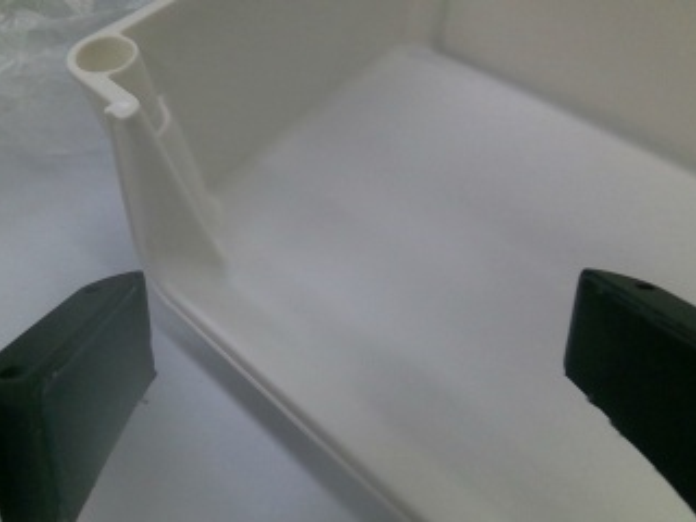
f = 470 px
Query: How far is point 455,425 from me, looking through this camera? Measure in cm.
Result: 15.4
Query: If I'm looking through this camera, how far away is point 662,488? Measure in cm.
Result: 14.8
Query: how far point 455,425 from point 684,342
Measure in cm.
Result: 9.3
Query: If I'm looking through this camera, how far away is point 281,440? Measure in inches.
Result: 5.8
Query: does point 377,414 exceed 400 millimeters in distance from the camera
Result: no
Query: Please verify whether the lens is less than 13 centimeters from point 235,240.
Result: no
